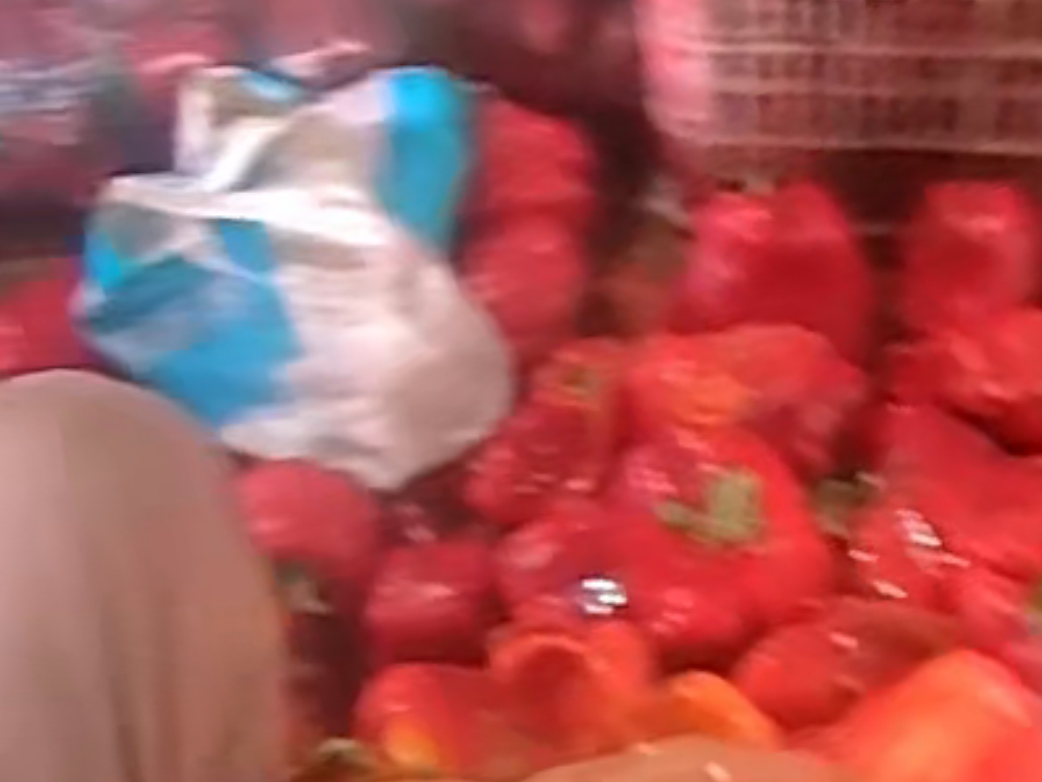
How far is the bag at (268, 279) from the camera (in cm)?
101.9
